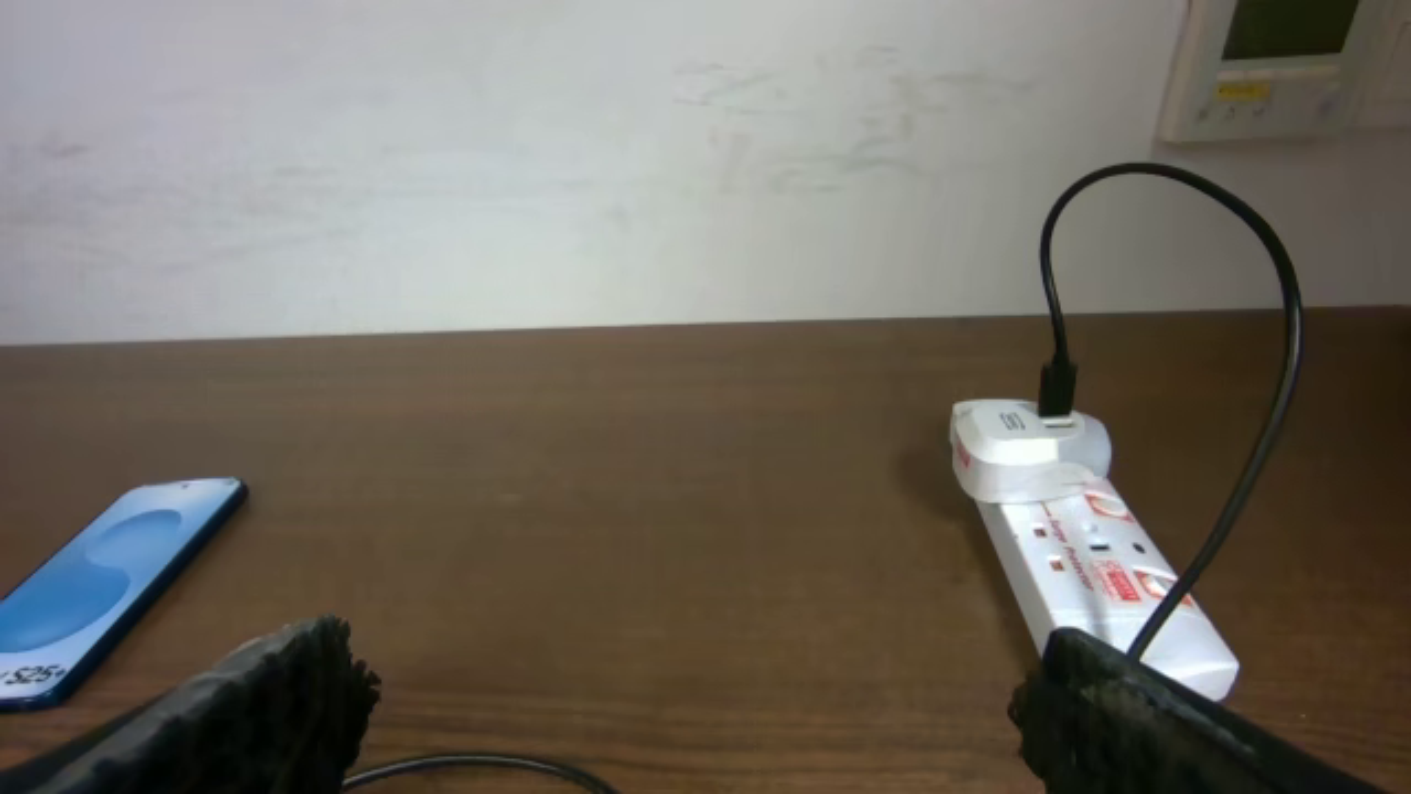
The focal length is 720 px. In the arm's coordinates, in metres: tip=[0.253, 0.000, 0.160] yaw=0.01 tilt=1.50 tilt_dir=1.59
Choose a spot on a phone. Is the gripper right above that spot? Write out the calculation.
Phone: pixel (71, 609)
Where the gripper would land: below the picture
Gap right in the picture ≈ -0.317 m
Gap up in the picture ≈ 0.182 m
Picture right, in the arm's axes = (cos(yaw), sin(yaw)) = (cos(0.01), sin(0.01)) = (1.000, 0.010)
Picture up, in the arm's axes = (-sin(yaw), cos(yaw)) = (-0.010, 1.000)
Move = gap right × picture right + gap up × picture up = -0.317 × (1.000, 0.010) + 0.182 × (-0.010, 1.000) = (-0.319, 0.179) m
Goal = tip + move = (0.253, 0.000) + (-0.319, 0.179) = (-0.066, 0.179) m
Length of the move = √((-0.319)² + 0.179²) = 0.366 m
Lined up (within 0.02 m)? 0.366 ≥ 0.02, so no
